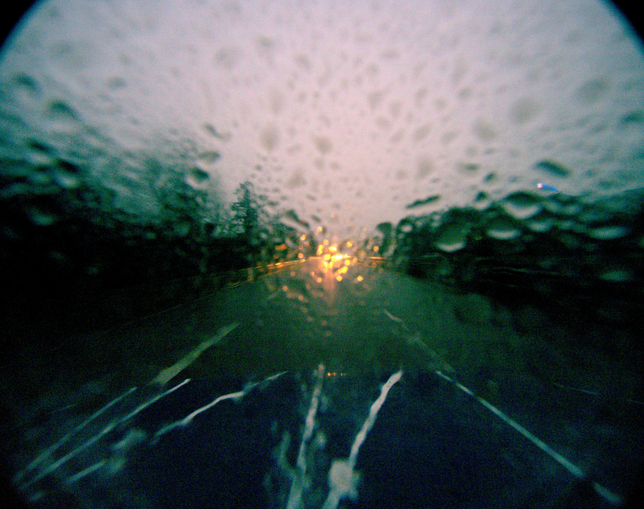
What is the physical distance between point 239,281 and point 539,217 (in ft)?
223

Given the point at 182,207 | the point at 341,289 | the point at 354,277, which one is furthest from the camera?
the point at 182,207

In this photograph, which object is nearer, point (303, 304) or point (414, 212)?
point (303, 304)

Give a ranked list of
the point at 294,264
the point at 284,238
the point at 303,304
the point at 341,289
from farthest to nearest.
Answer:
the point at 284,238 → the point at 294,264 → the point at 341,289 → the point at 303,304

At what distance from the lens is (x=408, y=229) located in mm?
68153

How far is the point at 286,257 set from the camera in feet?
213

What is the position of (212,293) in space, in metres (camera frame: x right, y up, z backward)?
(-5.71, -1.87, -11.70)

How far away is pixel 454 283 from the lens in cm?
1139

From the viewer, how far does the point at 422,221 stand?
66.8m

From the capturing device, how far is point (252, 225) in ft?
227

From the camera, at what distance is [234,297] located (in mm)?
10122

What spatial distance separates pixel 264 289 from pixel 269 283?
2706 mm

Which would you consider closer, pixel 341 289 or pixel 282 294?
pixel 282 294

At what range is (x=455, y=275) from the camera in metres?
11.0

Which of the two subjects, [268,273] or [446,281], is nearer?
[446,281]

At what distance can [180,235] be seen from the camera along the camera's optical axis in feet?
72.1

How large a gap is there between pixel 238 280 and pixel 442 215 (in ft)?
211

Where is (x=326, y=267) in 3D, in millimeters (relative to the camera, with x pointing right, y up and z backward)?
(48, -166, -3581)

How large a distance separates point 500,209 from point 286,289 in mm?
61133

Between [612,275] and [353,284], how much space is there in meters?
9.05

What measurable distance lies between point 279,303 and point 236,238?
1613 inches

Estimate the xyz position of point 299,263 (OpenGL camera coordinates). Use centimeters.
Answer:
(-520, -141, -4982)

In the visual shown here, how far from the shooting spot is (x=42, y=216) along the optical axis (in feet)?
44.8
